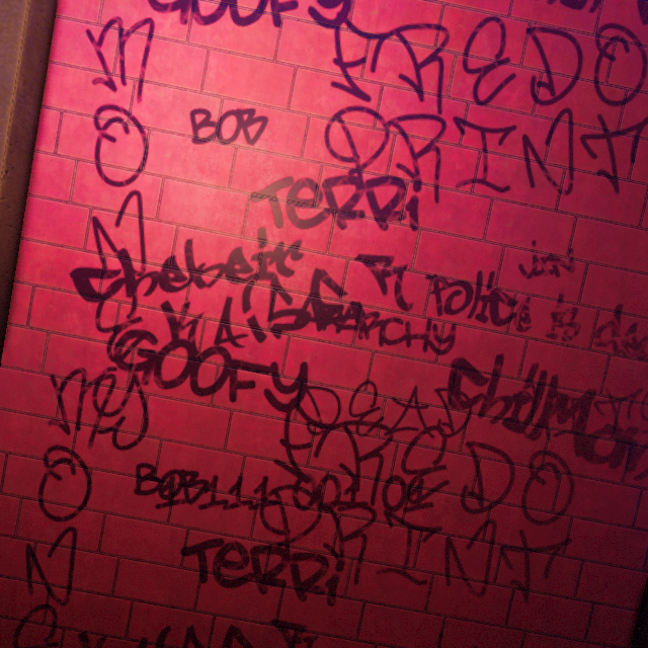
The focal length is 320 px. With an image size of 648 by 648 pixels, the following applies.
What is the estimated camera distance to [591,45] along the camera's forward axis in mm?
3680

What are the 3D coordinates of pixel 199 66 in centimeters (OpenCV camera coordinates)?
(-140, -291, 366)

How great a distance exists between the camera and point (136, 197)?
3709 millimetres

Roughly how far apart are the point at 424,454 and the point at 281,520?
74.2 inches

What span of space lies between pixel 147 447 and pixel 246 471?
120cm

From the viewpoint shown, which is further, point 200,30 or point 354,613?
point 354,613

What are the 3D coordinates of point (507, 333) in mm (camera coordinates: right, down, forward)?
(2159, 113, 3807)

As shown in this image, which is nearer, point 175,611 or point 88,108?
point 88,108

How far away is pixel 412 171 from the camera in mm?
3723

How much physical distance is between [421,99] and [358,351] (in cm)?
297

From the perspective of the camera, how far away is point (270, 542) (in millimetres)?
3889

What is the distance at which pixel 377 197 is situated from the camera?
3.73 metres

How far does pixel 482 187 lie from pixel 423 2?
2.17 m

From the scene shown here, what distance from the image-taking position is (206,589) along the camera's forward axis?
12.8 feet

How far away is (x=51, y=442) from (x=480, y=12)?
7000 millimetres

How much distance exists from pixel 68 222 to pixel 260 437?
3.33m

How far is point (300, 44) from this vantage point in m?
3.65

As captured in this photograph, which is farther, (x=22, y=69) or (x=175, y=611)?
(x=175, y=611)

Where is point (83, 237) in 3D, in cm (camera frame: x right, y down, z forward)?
(-276, -99, 372)

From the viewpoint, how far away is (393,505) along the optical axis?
3.88 meters

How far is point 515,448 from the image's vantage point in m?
3.87
